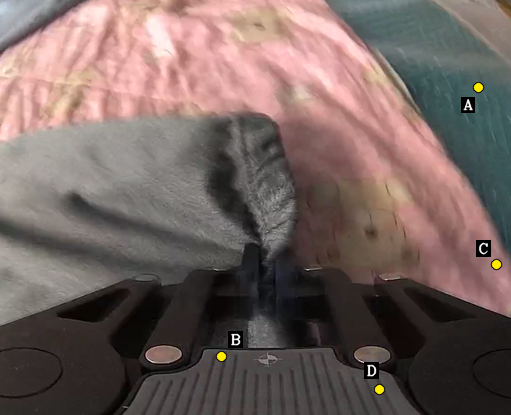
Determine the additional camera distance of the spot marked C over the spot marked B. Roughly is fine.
Something like 110 millimetres.
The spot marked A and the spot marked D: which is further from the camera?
The spot marked A lies farther out.
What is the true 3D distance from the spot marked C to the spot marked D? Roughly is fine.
Roughly 170 millimetres.
